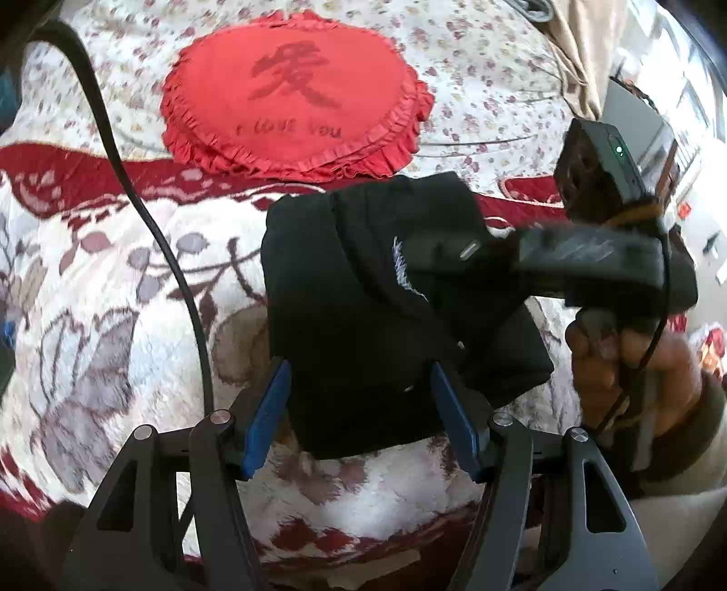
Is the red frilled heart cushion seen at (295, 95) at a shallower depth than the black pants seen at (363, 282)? No
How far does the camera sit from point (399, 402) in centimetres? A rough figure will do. 12
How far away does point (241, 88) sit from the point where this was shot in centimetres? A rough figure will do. 26
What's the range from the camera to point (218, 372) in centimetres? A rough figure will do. 16
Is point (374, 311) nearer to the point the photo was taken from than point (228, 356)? Yes
